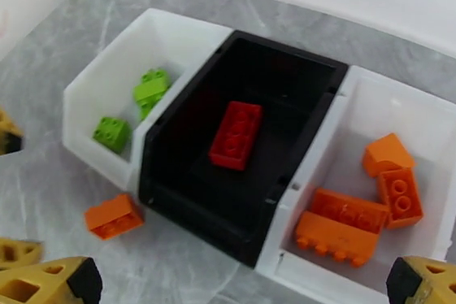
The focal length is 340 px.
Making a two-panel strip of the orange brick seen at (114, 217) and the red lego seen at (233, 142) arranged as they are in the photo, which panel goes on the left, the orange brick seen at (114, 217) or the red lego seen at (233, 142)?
The orange brick
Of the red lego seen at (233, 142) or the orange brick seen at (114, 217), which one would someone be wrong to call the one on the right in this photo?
The orange brick
